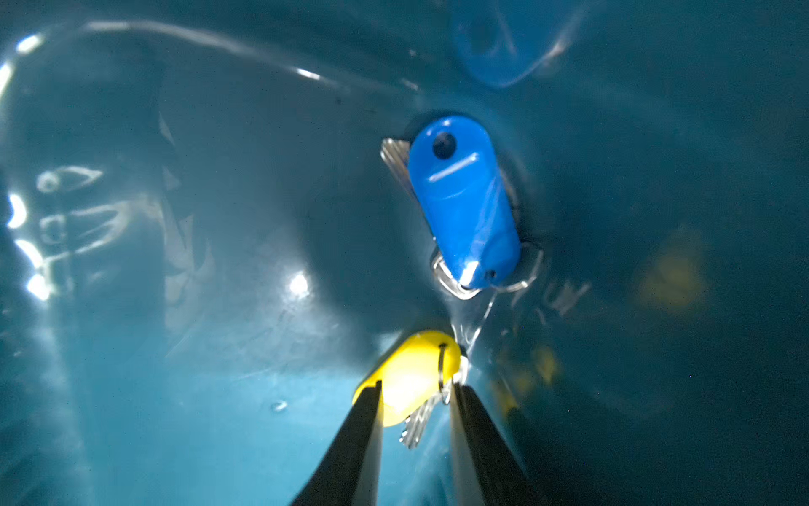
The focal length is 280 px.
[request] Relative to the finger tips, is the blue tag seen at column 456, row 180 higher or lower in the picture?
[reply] higher
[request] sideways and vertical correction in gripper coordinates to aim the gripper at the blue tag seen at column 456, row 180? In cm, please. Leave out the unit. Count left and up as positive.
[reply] (-1.2, 6.8)
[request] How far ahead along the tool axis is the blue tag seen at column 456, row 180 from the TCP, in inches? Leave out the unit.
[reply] 0.5
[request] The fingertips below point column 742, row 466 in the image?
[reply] no
